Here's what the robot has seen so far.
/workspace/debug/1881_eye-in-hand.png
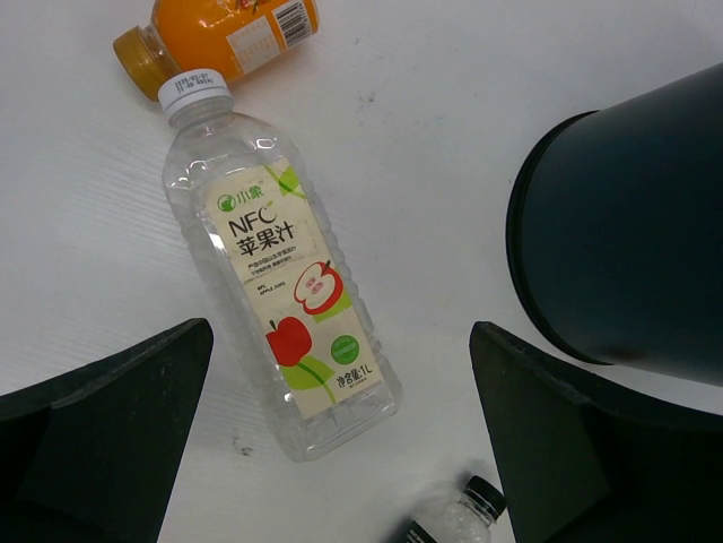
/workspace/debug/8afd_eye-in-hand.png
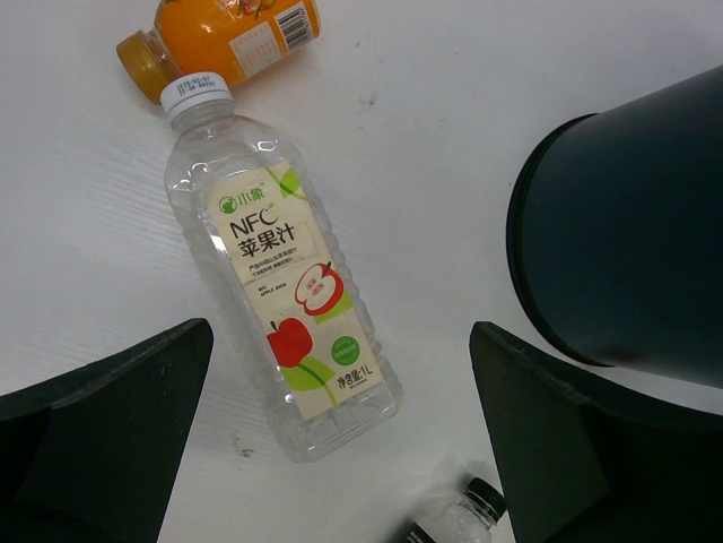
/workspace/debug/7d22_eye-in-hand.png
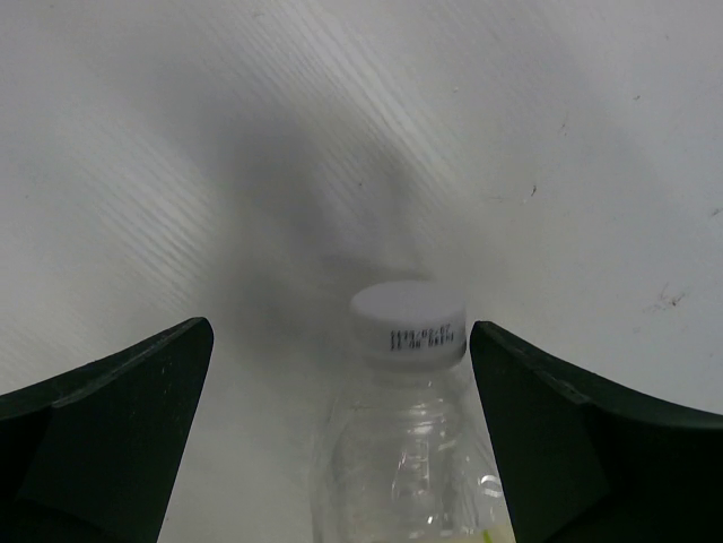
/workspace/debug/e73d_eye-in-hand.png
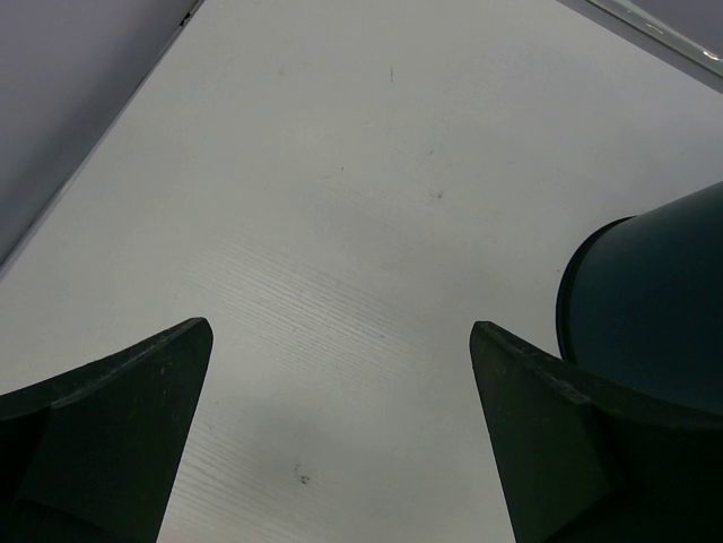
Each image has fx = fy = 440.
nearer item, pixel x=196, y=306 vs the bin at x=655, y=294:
bin at x=655, y=294
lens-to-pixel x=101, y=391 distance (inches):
3.4
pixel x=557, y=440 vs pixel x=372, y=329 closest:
pixel x=557, y=440
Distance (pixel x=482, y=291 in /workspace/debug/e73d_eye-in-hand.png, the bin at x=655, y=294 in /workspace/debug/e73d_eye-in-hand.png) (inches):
5.4
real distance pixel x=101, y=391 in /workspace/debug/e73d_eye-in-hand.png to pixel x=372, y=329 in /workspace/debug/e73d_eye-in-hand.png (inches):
11.9
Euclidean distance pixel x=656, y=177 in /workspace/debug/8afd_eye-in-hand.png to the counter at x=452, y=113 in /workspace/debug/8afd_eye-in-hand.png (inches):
6.3
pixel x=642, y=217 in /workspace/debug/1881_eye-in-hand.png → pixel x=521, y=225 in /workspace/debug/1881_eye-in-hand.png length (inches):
4.2
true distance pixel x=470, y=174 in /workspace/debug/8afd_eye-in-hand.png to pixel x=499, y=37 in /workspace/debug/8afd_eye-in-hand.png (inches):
4.8
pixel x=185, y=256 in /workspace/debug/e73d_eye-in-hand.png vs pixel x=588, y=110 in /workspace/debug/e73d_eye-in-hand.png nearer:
pixel x=185, y=256 in /workspace/debug/e73d_eye-in-hand.png
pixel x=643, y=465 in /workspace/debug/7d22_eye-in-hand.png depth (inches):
2.4
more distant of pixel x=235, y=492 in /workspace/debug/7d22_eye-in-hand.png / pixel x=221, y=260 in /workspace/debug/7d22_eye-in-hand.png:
pixel x=235, y=492 in /workspace/debug/7d22_eye-in-hand.png
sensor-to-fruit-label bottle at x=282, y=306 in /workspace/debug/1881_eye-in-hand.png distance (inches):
9.2
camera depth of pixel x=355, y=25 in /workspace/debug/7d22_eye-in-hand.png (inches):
6.3
